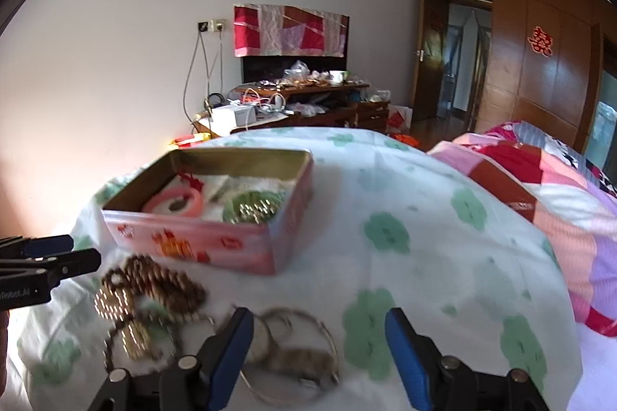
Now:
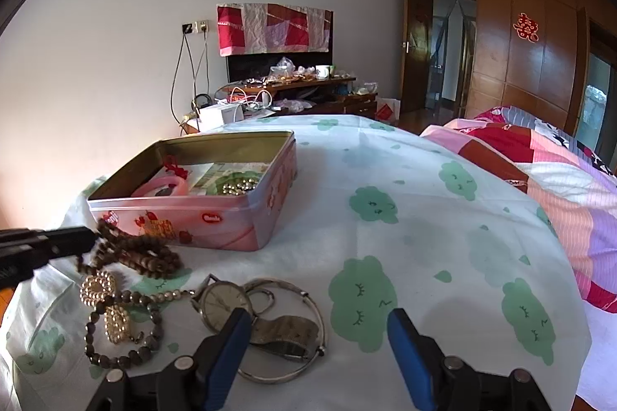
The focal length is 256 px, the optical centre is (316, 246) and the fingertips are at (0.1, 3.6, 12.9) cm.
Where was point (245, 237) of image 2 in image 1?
[263, 262]
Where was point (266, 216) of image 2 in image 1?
[284, 243]
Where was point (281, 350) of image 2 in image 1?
[297, 375]
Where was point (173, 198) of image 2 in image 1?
[192, 220]
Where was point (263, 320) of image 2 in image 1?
[281, 347]
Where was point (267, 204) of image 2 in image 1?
[285, 231]
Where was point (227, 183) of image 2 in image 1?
[244, 201]
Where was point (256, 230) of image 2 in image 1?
[274, 256]
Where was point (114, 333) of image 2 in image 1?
[134, 350]
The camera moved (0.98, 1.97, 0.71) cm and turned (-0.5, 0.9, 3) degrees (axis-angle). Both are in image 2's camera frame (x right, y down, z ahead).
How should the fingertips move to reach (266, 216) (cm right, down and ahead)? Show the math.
Same point in image 1: (284, 243)
Lens distortion: small
Without the rotation = (284, 243) rotated by (0.5, -0.9, -3) degrees = (280, 243)
Disparity in y = 243 − 216 = 27 px
Pixels from centre = 243 − 246 = -3 px
Depth = (focal length × move down − pixels from centre × move ahead) / disparity = (256 × 1.97 − (-3) × 0.71) / 27 = (504.32 − (-2.13)) / 27 = 506.45 / 27 = 18.8 cm
Right of the camera = (x − centre x) × depth / focal length = (266 − 316) × 18.8 / 256 = -3.7 cm
Down from the camera = (y − centre y) × depth / focal length = (216 − 246) × 18.8 / 256 = -2.2 cm
Offset = (right, down, depth) − fingertips = (-3.7, -2.2, 18.8) − (0.1, 3.6, 12.9) = (-3.8, -5.8, 5.9) cm
Would closing now pinch that exact spot? no
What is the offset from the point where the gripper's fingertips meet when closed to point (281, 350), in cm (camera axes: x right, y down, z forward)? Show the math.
Same point in image 1: (297, 375)
Lens distortion: too large to triangulate
Estimated depth ≈ 12.1 cm
Right of the camera ≈ -1.8 cm
Down from the camera ≈ 5.2 cm
Offset = (right, down, depth) − fingertips = (-1.8, 5.2, 12.1) − (0.1, 3.6, 12.9) = (-1.9, 1.6, -0.8) cm
Would closing now pinch that exact spot? maybe
